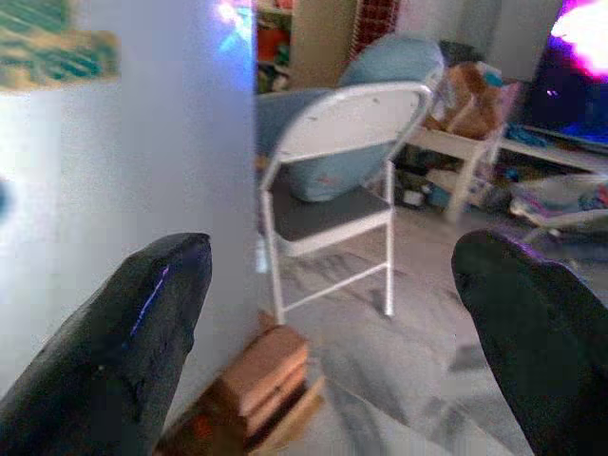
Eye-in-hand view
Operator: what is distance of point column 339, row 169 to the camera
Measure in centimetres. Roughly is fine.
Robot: 94
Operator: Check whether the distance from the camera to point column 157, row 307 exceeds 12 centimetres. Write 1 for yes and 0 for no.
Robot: 0
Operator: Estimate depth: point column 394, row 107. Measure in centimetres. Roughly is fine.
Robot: 85
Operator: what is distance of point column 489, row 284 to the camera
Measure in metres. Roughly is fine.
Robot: 0.09
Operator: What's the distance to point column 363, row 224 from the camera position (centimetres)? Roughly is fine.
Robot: 99
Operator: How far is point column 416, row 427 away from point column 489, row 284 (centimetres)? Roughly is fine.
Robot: 98
